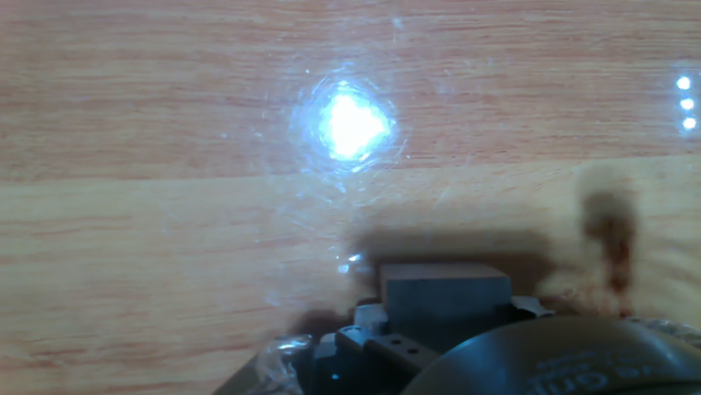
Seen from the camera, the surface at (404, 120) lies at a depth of 24.0 cm.
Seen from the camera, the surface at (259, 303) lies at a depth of 24.2 cm.
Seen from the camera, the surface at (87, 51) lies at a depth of 23.7 cm.
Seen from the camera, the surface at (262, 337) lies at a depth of 24.3 cm.
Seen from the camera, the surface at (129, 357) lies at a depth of 24.2 cm.
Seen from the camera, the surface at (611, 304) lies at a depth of 24.5 cm.
